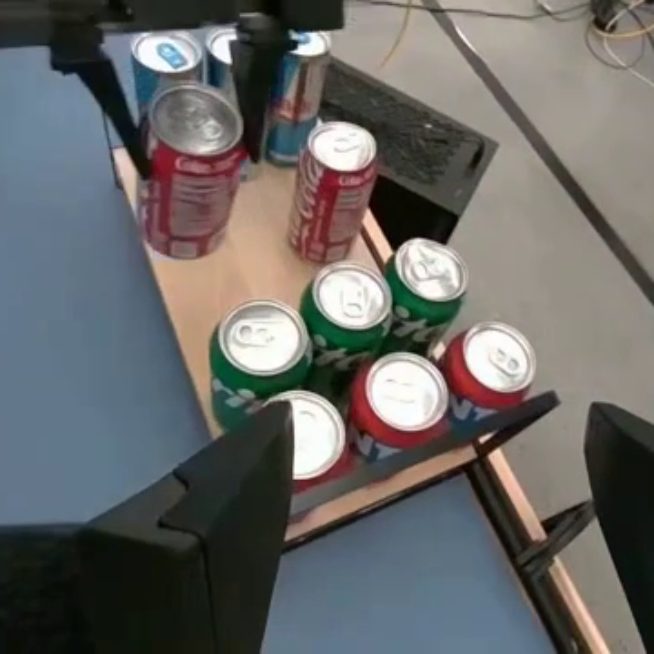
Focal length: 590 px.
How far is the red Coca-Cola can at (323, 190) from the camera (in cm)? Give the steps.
True size ~ 6.2 cm
Edge pixels: (296, 186), (370, 198)
Apparent size = sqrt((370 - 296)**2 + (198 - 186)**2) = 75 px
Distance = focal length * true size / apparent size = 590 * 6.2 / 75 = 48.8 cm
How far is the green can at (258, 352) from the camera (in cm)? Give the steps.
True size ~ 7.0 cm
Edge pixels: (210, 381), (304, 325)
Apparent size = sqrt((304 - 210)**2 + (381 - 325)**2) = 109 px
Distance = focal length * true size / apparent size = 590 * 7.0 / 109 = 37.9 cm
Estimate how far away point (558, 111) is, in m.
2.31
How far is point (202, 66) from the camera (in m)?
0.47
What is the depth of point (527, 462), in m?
1.48
